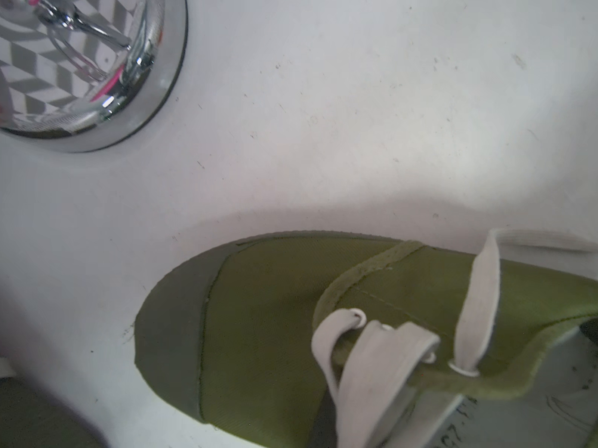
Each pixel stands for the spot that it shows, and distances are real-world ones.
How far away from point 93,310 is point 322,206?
0.552 ft

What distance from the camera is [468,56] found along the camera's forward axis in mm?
144

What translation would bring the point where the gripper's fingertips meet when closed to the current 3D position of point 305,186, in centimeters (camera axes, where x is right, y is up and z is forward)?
(-0.6, 7.6, 6.8)

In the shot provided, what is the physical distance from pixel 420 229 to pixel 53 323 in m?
0.252

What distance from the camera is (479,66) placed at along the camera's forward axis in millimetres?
143

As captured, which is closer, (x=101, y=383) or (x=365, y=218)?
(x=365, y=218)

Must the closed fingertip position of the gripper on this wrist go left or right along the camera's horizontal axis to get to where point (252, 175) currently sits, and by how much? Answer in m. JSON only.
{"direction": "left", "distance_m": 0.040}

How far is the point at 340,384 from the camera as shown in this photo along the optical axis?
3.13 inches

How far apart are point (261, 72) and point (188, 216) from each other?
0.321 feet

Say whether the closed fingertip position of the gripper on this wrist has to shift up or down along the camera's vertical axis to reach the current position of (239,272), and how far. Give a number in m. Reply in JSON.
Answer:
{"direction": "up", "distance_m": 0.029}

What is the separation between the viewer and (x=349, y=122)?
0.156m

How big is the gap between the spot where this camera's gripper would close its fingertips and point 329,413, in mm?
18

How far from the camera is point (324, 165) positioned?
158 millimetres

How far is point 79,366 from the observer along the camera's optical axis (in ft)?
0.610

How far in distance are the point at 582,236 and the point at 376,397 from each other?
16.6 centimetres

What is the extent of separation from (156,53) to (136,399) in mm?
207

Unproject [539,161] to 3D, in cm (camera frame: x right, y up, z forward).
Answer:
(14.5, 3.6, 13.7)

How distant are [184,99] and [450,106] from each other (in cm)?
16.7

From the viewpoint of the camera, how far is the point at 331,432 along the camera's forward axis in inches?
2.76

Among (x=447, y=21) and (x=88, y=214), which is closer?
(x=447, y=21)

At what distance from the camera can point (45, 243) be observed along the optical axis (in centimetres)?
18.9

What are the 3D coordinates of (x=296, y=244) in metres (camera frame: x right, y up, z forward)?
(0.000, -0.011, 0.139)

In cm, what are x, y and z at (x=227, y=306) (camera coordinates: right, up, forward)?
(-3.6, -4.0, 13.3)

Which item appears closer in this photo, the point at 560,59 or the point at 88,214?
the point at 560,59

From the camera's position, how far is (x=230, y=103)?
0.553 ft
